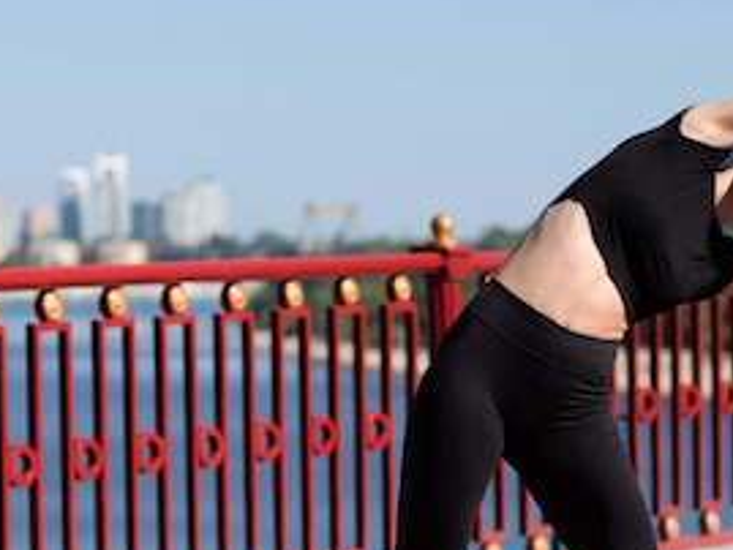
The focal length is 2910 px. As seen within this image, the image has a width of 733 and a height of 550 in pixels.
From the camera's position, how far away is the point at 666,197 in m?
5.81

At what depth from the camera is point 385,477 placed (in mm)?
10865

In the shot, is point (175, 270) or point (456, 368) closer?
point (456, 368)

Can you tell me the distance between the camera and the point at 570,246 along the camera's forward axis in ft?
19.1

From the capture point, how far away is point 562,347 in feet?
19.1

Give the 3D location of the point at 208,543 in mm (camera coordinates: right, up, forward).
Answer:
(-2708, -4598, 49690)

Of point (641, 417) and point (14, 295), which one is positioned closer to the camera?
point (14, 295)

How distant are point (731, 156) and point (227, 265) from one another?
4066 millimetres

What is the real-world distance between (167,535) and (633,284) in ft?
14.5

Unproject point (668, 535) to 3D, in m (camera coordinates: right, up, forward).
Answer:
(1.25, -1.07, 11.96)

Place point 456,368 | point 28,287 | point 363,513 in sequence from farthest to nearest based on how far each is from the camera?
1. point 363,513
2. point 28,287
3. point 456,368

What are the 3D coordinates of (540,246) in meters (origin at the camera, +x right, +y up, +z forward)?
(0.35, 0.06, 5.86)

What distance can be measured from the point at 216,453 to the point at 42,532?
917mm

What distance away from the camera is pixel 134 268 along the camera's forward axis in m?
9.40

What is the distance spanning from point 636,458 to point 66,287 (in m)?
3.15

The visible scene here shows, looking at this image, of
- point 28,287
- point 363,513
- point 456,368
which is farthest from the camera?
point 363,513

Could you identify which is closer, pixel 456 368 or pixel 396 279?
pixel 456 368

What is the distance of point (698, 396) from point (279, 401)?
2.16 m

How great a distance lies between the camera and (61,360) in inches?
372

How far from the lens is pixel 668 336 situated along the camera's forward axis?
44.7 ft

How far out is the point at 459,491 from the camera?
584 cm

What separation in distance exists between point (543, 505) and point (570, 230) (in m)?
0.62

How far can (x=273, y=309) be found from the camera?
10.3 metres
